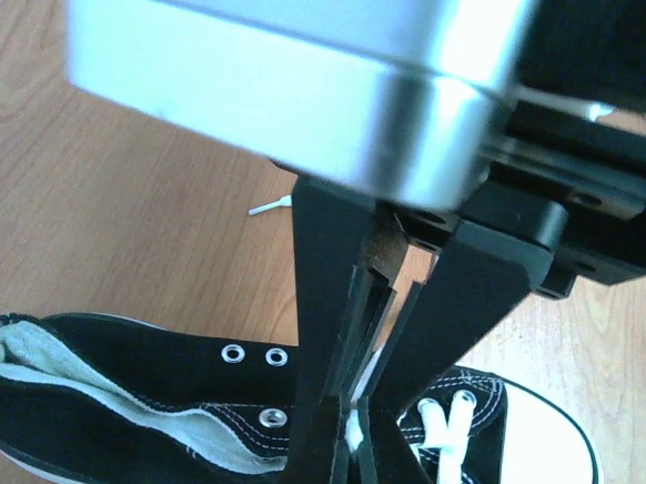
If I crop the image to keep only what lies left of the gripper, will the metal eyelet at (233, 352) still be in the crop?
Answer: yes
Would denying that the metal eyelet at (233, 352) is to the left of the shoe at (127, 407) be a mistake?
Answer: no
